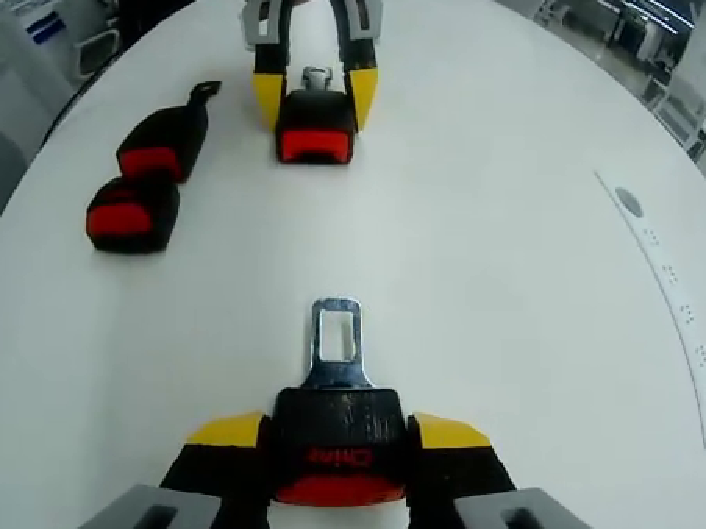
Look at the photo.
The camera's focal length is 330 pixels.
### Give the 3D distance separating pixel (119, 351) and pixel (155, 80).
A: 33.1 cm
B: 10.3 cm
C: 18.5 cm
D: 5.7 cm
A

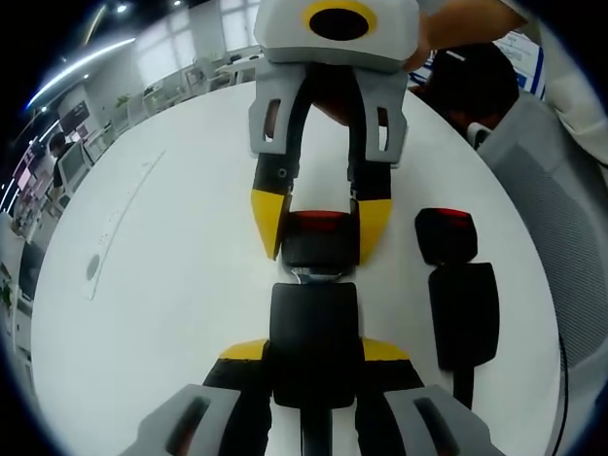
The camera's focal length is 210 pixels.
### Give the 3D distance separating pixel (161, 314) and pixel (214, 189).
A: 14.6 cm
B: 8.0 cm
A

